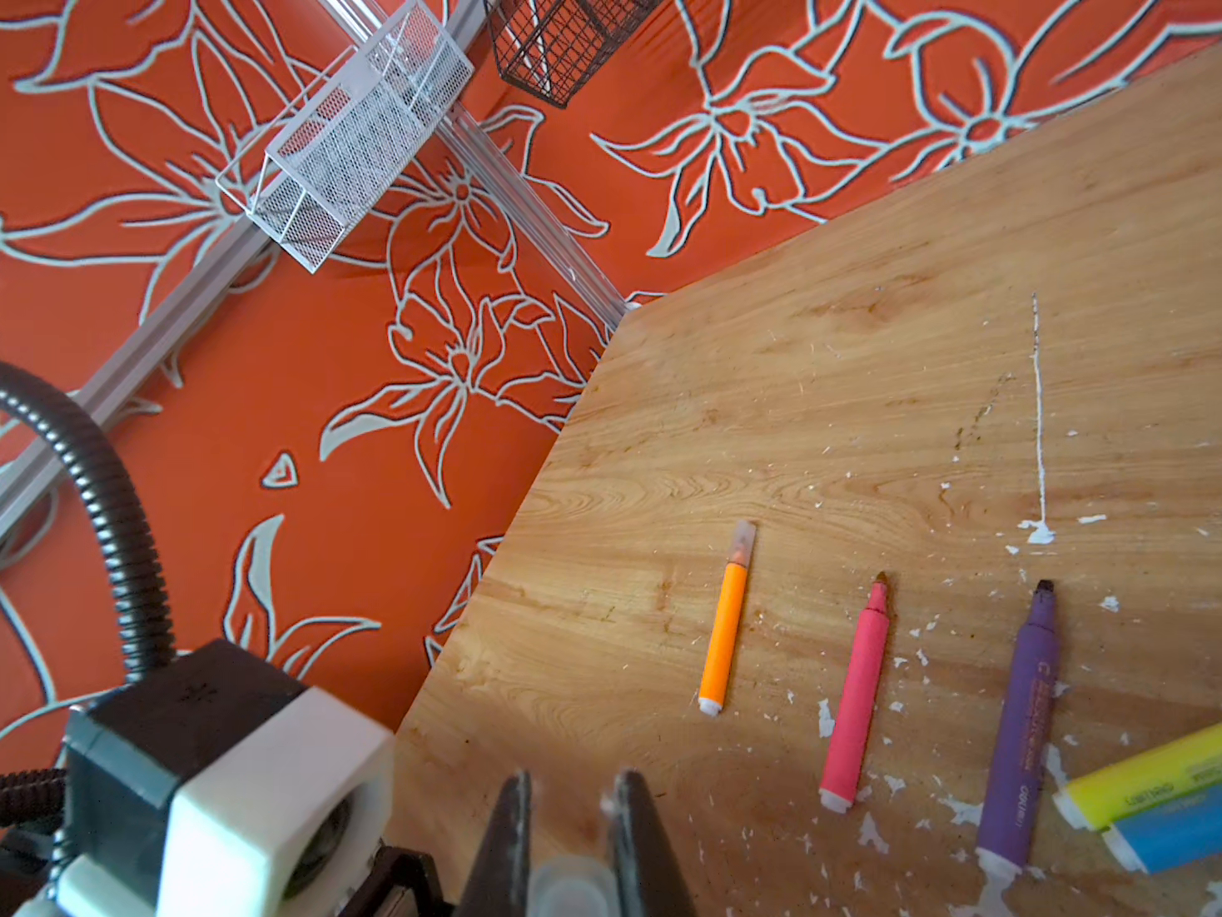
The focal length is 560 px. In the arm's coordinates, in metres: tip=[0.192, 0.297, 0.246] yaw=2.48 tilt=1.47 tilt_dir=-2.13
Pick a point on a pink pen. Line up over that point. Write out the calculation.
Pink pen: pixel (856, 701)
Spot straight below the gripper: below the picture
Gap right in the picture ≈ -0.006 m
Gap up in the picture ≈ 0.127 m
Picture right, in the arm's axes = (cos(yaw), sin(yaw)) = (cos(2.48), sin(2.48)) = (-0.789, 0.614)
Picture up, in the arm's axes = (-sin(yaw), cos(yaw)) = (-0.614, -0.789)
Move = gap right * picture right + gap up * picture up = -0.006 * (-0.789, 0.614) + 0.127 * (-0.614, -0.789) = (-0.073, -0.104) m
Goal = tip + move = (0.192, 0.297) + (-0.073, -0.104) = (0.119, 0.193) m
Length of the move = sqrt((-0.073)^2 + (-0.104)^2) = 0.127 m
Lined up already (within 0.02 m)? 0.127 >= 0.02, so no
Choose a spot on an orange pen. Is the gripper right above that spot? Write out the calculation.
Orange pen: pixel (723, 639)
Spot straight below the gripper: below the picture
Gap right in the picture ≈ -0.067 m
Gap up in the picture ≈ 0.201 m
Picture right, in the arm's axes = (cos(yaw), sin(yaw)) = (cos(2.48), sin(2.48)) = (-0.789, 0.614)
Picture up, in the arm's axes = (-sin(yaw), cos(yaw)) = (-0.614, -0.789)
Move = gap right * picture right + gap up * picture up = -0.067 * (-0.789, 0.614) + 0.201 * (-0.614, -0.789) = (-0.071, -0.200) m
Goal = tip + move = (0.192, 0.297) + (-0.071, -0.200) = (0.121, 0.097) m
Length of the move = sqrt((-0.071)^2 + (-0.200)^2) = 0.212 m
Lined up (within 0.02 m)? 0.212 >= 0.02, so no
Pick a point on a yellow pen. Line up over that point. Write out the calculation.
Yellow pen: pixel (1219, 743)
Spot straight below the gripper: below the picture
Gap right in the picture ≈ 0.099 m
Gap up in the picture ≈ 0.060 m
Picture right, in the arm's axes = (cos(yaw), sin(yaw)) = (cos(2.48), sin(2.48)) = (-0.789, 0.614)
Picture up, in the arm's axes = (-sin(yaw), cos(yaw)) = (-0.614, -0.789)
Move = gap right * picture right + gap up * picture up = 0.099 * (-0.789, 0.614) + 0.060 * (-0.614, -0.789) = (-0.115, 0.013) m
Goal = tip + move = (0.192, 0.297) + (-0.115, 0.013) = (0.077, 0.310) m
Length of the move = sqrt((-0.115)^2 + 0.013^2) = 0.116 m
Lined up already (within 0.02 m)? 0.116 >= 0.02, so no
